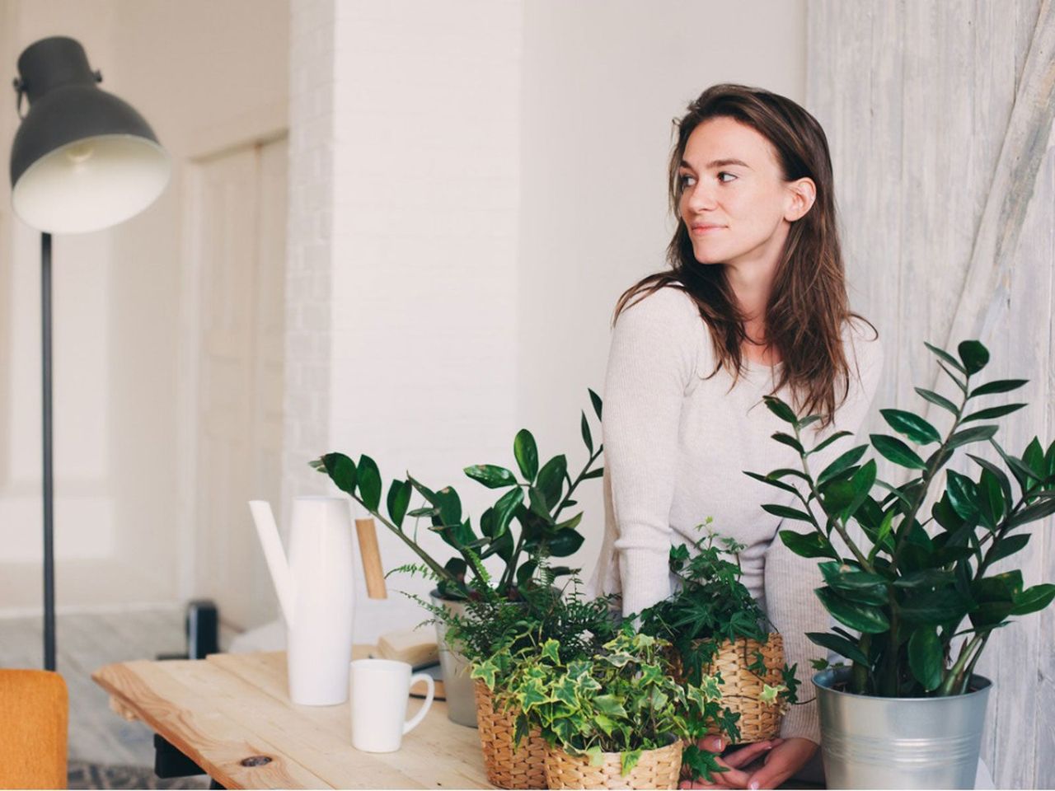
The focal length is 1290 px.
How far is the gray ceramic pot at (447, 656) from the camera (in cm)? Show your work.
Edge pixels: (446, 599), (463, 726)
Physical span ~ 16.8 cm
Apparent span = sqrt((463 - 446)**2 + (726 - 599)**2) = 128 px
Depth = focal length * physical span / apparent span = 1290 * 16.8 / 128 = 169.3 cm
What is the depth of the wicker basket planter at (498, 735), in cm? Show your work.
Edge pixels: (483, 681), (492, 785)
Physical span ~ 11.6 cm
Apparent span = sqrt((492 - 483)**2 + (785 - 681)**2) = 104 px
Depth = focal length * physical span / apparent span = 1290 * 11.6 / 104 = 143.9 cm
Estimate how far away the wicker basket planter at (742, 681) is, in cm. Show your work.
Edge pixels: (746, 639), (746, 744)
Physical span ~ 11.4 cm
Apparent span = 744 - 639 = 105 px
Depth = focal length * physical span / apparent span = 1290 * 11.4 / 105 = 140.1 cm
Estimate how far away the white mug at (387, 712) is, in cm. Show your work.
Edge pixels: (390, 659), (390, 753)
Physical span ~ 11.4 cm
Apparent span = 753 - 659 = 94 px
Depth = focal length * physical span / apparent span = 1290 * 11.4 / 94 = 156.4 cm
